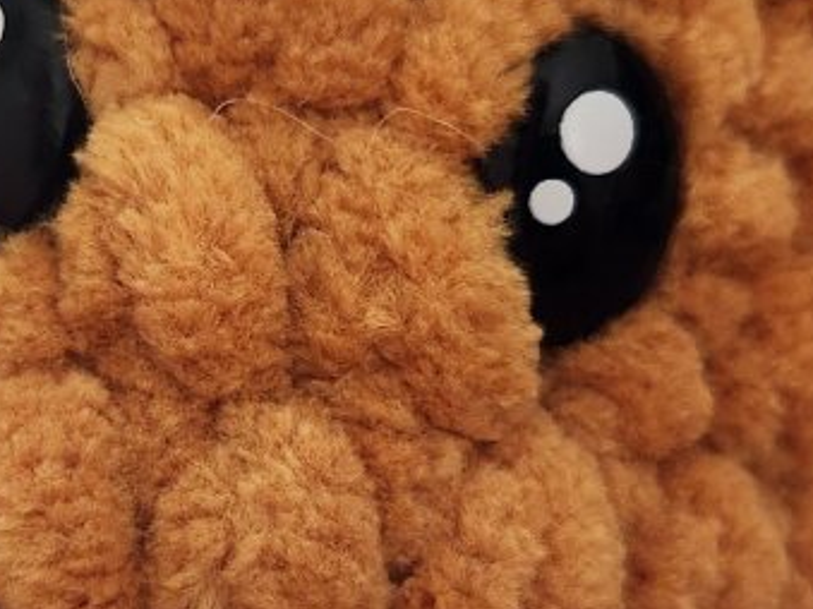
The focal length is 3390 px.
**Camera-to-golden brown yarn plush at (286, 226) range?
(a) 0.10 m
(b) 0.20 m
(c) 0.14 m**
c

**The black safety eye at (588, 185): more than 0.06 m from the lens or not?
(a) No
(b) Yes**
b

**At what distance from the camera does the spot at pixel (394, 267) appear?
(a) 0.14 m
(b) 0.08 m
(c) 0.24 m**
a

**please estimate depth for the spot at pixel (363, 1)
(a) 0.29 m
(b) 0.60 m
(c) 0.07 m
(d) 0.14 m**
d

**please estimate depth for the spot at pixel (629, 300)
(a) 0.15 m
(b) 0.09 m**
a

